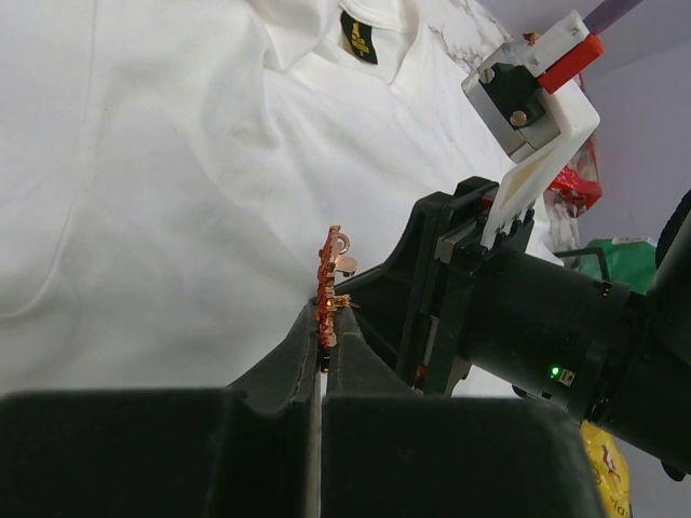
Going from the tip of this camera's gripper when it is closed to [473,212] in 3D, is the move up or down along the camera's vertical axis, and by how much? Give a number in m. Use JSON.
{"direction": "up", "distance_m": 0.041}

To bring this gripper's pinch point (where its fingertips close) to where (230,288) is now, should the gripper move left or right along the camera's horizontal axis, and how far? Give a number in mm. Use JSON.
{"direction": "left", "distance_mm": 55}

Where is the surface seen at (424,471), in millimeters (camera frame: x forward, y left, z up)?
(30, -6, -15)

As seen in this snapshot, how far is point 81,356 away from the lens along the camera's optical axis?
0.168 meters

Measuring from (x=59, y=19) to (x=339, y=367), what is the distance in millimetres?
190

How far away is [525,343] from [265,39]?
0.702ft

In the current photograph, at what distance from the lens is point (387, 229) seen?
32.4cm

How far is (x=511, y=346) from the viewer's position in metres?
0.166

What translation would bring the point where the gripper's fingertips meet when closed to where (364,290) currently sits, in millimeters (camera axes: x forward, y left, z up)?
(71, -15, 5)

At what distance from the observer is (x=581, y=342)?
153 millimetres

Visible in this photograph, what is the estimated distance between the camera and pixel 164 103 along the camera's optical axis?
0.204 meters

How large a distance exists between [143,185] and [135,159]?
0.040 feet

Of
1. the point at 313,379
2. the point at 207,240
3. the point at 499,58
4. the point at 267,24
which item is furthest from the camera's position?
the point at 267,24

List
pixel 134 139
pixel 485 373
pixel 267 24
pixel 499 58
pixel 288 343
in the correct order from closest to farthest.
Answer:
pixel 288 343 < pixel 499 58 < pixel 134 139 < pixel 267 24 < pixel 485 373

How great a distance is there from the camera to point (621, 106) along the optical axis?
2.331 ft

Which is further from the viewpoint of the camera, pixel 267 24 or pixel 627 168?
pixel 627 168

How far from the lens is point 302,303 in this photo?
25.2cm

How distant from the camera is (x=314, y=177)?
274mm

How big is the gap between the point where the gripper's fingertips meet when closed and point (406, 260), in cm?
5.5

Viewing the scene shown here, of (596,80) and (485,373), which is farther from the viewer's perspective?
(596,80)

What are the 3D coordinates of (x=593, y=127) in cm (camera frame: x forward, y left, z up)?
(14.9, -8.7, 4.9)

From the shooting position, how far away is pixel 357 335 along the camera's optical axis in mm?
114

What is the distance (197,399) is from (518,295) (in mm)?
155

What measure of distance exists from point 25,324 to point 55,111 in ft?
0.281

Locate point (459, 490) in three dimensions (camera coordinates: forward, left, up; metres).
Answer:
(0.030, -0.008, -0.016)

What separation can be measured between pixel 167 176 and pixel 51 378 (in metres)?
0.099

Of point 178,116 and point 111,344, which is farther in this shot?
point 178,116
